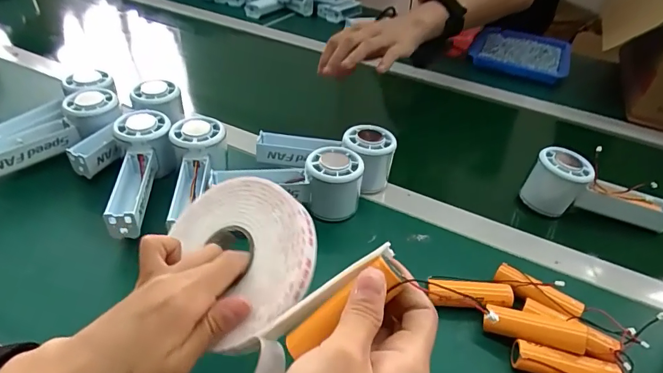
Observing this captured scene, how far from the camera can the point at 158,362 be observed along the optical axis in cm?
21.8

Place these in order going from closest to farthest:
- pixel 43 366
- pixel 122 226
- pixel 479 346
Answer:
pixel 43 366, pixel 479 346, pixel 122 226

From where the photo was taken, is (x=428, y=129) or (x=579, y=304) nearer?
(x=579, y=304)

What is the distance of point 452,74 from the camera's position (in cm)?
78.1

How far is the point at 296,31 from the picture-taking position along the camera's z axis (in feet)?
2.770

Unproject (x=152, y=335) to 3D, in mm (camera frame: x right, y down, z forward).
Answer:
(-93, 78, 220)

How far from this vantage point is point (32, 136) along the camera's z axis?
459mm

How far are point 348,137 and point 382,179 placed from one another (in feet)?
0.194

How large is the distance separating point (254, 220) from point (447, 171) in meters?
0.789

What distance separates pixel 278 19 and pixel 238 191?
69.6 centimetres

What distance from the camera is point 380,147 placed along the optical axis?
1.471 ft

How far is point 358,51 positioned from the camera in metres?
0.470

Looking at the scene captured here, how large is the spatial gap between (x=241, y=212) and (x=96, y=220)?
0.237 metres

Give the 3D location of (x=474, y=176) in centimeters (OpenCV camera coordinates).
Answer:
(33.5, -2.4, 99.5)

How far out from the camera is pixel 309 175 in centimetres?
41.2

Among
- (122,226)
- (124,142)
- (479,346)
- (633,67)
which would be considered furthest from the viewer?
(633,67)

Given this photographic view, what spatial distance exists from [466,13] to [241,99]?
1.874 ft

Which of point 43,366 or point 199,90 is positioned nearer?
point 43,366

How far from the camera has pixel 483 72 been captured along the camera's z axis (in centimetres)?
77.8

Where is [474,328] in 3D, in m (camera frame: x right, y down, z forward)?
(0.119, 0.118, 0.353)

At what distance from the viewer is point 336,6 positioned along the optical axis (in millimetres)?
929

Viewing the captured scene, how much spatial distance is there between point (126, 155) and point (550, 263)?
44.1 cm

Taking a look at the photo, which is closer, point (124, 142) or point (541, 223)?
point (124, 142)
